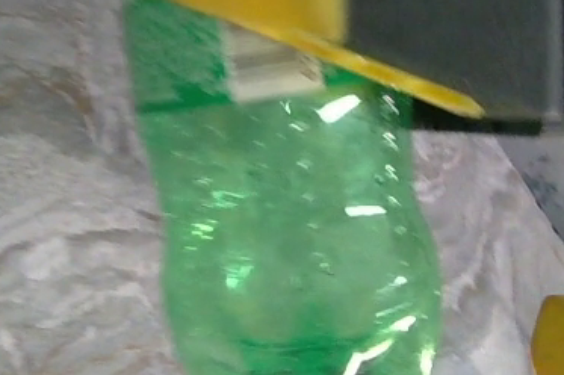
Input: how far do the fingers have to go forward to get to the green bottle at (288, 245)
(Unit: inches) Reply in plain English.
Output: Projected onto the approach axis, the distance from the fingertips to the green bottle at (288, 245) comes to 1.1 inches.
Input: What's the horizontal offset of the green bottle at (288, 245) from the tool tip in this view (inches)? Reply in plain English.
Output: The horizontal offset in the image from the tool tip to the green bottle at (288, 245) is 0.4 inches right.
